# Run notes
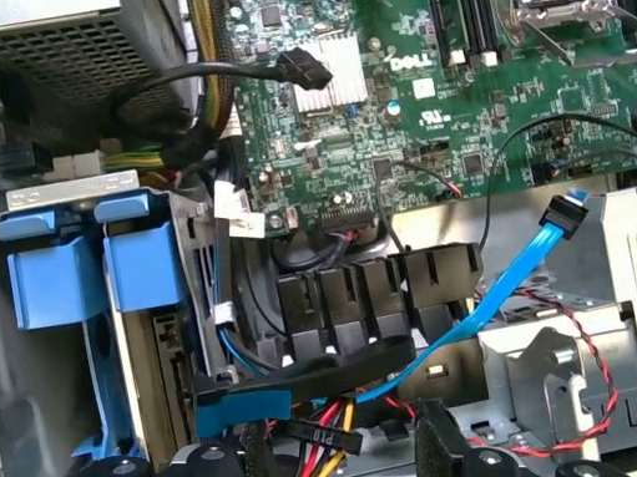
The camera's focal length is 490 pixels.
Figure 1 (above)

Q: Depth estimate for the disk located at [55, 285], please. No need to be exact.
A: 16 centimetres
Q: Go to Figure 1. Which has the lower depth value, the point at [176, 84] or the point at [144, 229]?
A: The point at [144, 229]
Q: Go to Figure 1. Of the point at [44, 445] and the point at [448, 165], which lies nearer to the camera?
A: The point at [44, 445]
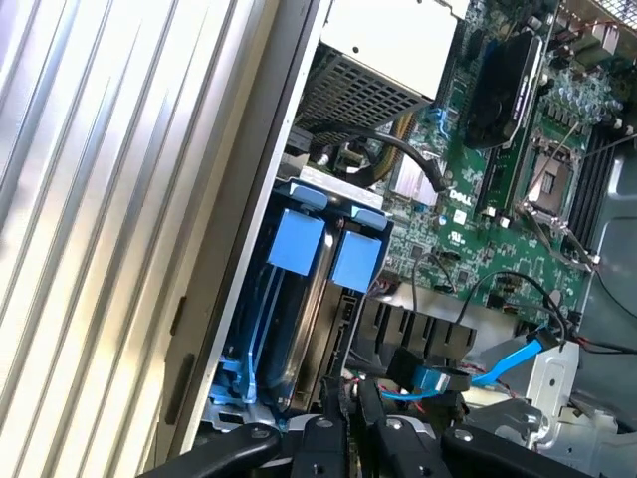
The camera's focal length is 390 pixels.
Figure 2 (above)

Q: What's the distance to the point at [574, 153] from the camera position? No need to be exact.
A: 42 centimetres
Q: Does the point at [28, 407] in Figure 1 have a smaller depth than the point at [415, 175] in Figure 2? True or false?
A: True
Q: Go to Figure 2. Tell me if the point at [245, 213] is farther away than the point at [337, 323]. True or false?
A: False
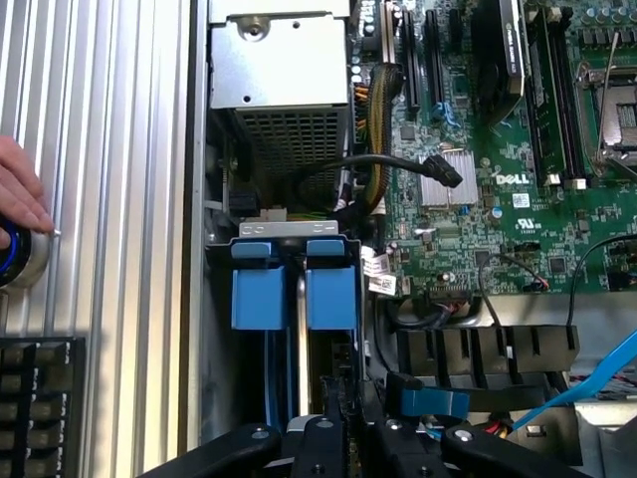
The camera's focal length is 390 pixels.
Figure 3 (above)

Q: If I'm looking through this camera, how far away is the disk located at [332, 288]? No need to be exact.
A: 17 centimetres
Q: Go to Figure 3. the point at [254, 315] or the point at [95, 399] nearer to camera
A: The point at [254, 315]
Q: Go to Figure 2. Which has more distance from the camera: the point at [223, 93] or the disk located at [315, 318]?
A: The point at [223, 93]
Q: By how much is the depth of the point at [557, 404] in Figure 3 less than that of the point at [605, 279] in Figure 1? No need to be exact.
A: 6 centimetres
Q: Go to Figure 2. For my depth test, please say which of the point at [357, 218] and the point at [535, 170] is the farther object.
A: The point at [535, 170]
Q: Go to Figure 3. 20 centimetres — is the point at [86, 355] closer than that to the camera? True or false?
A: False
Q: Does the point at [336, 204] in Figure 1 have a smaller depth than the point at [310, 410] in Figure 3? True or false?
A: False
